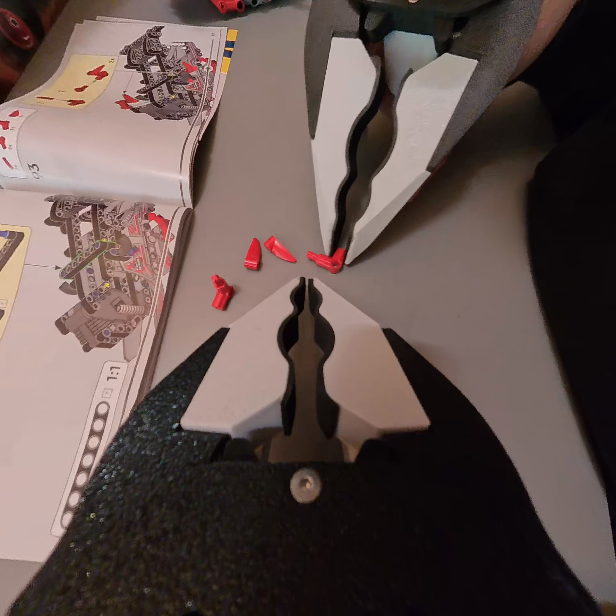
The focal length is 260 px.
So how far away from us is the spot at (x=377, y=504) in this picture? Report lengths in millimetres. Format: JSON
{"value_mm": 47}

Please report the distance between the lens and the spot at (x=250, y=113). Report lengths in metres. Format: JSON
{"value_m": 0.206}

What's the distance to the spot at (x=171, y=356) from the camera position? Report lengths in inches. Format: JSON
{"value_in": 5.9}

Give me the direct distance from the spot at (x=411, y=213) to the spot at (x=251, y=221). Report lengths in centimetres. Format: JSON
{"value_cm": 11.3}

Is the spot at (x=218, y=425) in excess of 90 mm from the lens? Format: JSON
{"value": false}

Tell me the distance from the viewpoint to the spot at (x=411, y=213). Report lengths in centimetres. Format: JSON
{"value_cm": 18.4}

